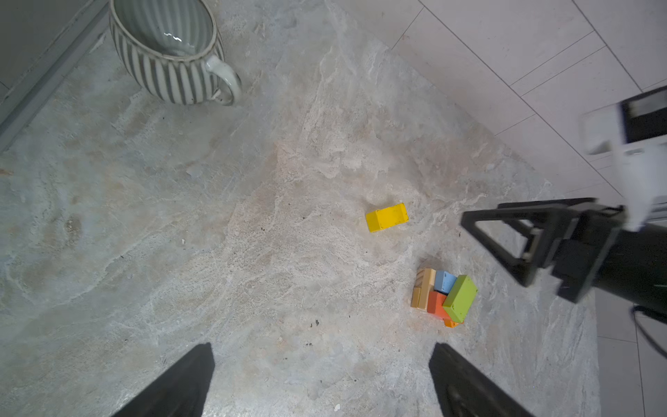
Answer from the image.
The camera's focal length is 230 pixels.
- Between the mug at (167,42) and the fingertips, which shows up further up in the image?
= the mug at (167,42)
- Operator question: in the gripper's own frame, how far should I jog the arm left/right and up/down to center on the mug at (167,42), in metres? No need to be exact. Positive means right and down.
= [-0.17, -0.14]
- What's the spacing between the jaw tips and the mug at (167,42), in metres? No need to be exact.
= 0.35
